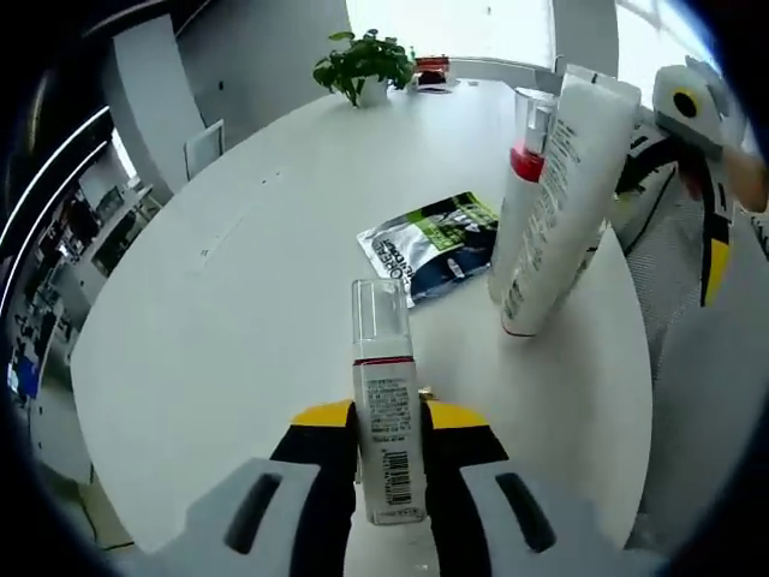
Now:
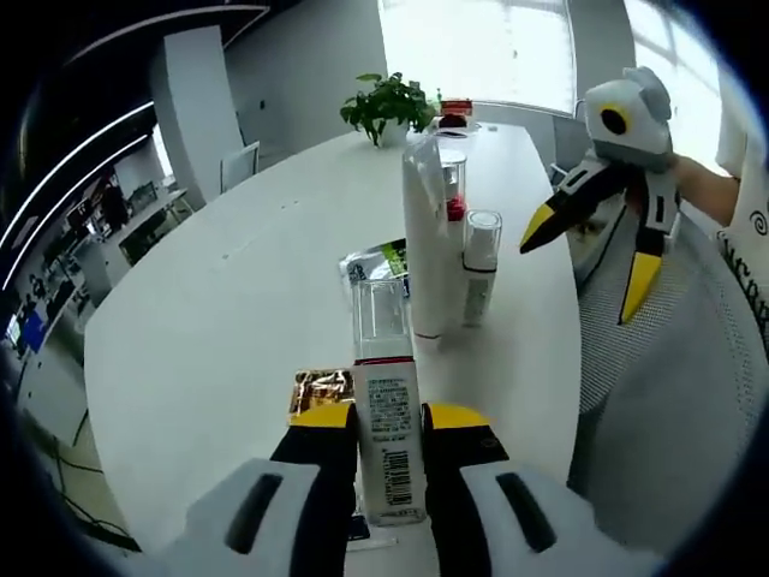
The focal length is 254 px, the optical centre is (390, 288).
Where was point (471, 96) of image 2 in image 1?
[446, 53]
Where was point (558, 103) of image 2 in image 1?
[536, 59]
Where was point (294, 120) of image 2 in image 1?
[257, 96]
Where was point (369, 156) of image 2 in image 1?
[348, 118]
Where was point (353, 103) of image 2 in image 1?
[327, 64]
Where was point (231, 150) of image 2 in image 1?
[193, 135]
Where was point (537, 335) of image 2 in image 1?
[605, 311]
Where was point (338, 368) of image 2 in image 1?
hidden
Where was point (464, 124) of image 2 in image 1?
[443, 80]
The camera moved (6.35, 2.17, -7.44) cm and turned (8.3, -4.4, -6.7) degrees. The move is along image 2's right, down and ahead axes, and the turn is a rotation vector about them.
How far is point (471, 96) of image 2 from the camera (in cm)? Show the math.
In image 1: (446, 53)
Lens distortion: too large to triangulate
Estimated depth ≈ 173.1 cm
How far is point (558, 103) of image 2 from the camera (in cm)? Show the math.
In image 1: (536, 59)
Lens distortion: too large to triangulate
Estimated depth ≈ 143.7 cm
